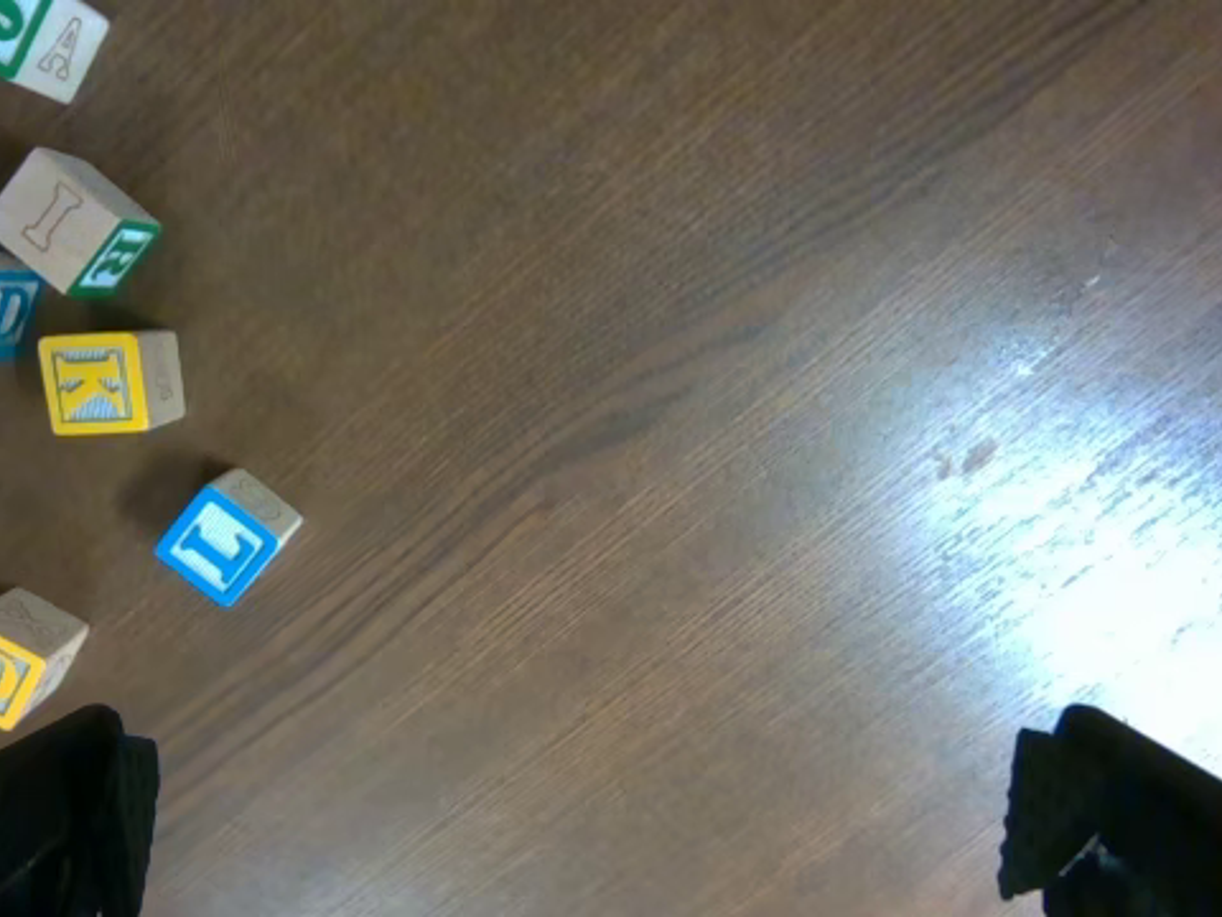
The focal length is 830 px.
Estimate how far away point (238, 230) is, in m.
0.278
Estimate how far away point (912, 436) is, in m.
0.298
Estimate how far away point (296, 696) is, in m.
0.310
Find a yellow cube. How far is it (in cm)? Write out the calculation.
Pixel: (113, 373)
Endpoints: (108, 334), (115, 431)
Apparent size = √((115 − 108)² + (431 − 334)²) = 97 px
Physical size ≈ 3.0 cm
Distance = focal length × physical size / apparent size = 830 × 3.0 / 97 = 25.7 cm
